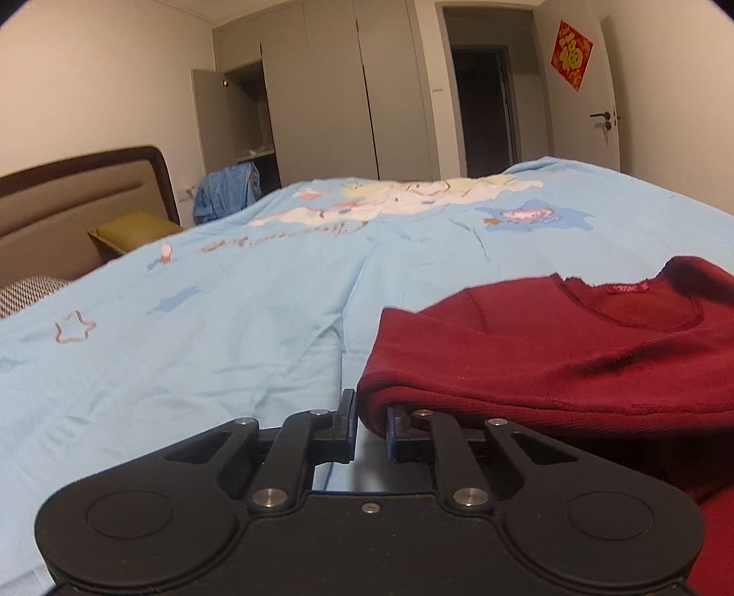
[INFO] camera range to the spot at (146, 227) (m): 1.3
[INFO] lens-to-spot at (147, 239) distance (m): 1.3
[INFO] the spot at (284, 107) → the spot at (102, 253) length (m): 1.9
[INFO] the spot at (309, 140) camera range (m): 2.5
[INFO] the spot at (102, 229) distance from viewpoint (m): 1.2
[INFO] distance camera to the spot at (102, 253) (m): 1.2
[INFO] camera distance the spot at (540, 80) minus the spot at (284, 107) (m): 0.4
